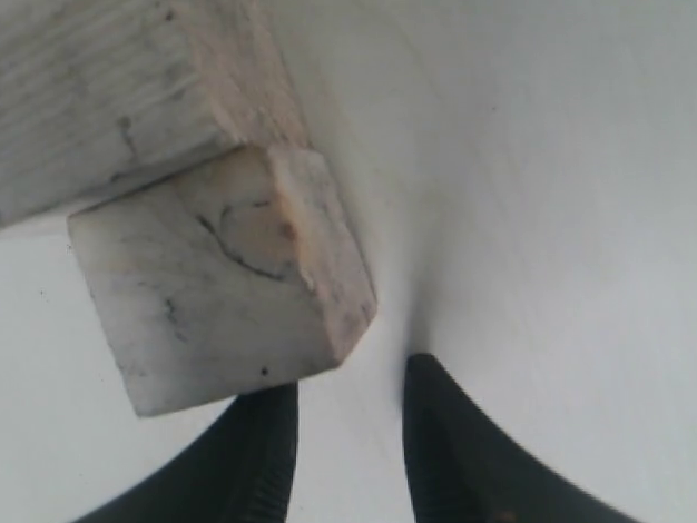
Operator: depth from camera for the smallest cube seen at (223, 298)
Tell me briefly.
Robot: 0.087 metres from the camera.
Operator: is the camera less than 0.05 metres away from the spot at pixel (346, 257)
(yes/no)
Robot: No.
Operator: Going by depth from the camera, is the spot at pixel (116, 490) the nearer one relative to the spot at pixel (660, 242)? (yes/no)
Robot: No.
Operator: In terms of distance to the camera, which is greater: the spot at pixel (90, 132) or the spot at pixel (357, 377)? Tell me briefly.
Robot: The spot at pixel (357, 377) is more distant.
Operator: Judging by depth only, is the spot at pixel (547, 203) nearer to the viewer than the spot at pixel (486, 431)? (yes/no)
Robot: No.
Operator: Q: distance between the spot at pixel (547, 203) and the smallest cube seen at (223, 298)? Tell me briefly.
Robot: That's roughly 0.070 metres.
